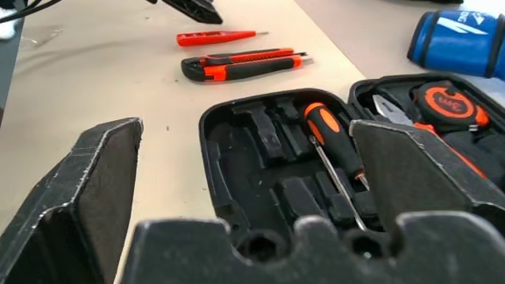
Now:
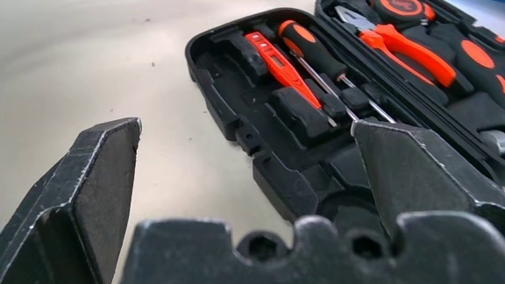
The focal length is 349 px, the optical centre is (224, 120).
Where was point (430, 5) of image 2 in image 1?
[484, 109]
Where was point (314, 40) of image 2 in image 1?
[338, 129]
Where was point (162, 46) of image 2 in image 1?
[183, 109]
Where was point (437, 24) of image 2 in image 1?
[490, 134]
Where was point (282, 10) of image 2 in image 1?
[312, 91]
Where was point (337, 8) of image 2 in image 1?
[374, 97]
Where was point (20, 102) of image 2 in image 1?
[33, 143]
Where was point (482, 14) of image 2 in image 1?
out of view
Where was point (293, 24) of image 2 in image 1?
[320, 108]
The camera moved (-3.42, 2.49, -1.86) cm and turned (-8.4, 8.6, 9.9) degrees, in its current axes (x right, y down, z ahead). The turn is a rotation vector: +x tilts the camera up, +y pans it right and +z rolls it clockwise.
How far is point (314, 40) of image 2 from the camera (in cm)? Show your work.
In image 1: (338, 129)
Lens distortion: small
Corrected for the turn = (338, 129) rotated by (8.4, -8.6, -9.9) degrees = (279, 64)
Disparity in x = 279 - 314 = -35 px
Pixels from centre = 279 - 224 = 55 px
Depth = (focal length * move right - pixels from centre * move ahead) / disparity = (349 * (-3.42) - 55 * (-1.86)) / (-35) = (-1193.58 - (-102.3)) / (-35) = -1091.28 / (-35) = 31.2 cm
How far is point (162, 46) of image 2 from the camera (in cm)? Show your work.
In image 1: (183, 109)
Lens distortion: small
Corrected for the turn = (183, 109) rotated by (8.4, -8.6, -9.9) degrees = (122, 68)
Disparity in x = 122 - 162 = -40 px
Pixels from centre = 122 - 224 = -102 px
Depth = (focal length * move right - pixels from centre * move ahead) / disparity = (349 * (-3.42) - (-102) * (-1.86)) / (-40) = (-1193.58 - 189.72) / (-40) = -1383.3 / (-40) = 34.6 cm
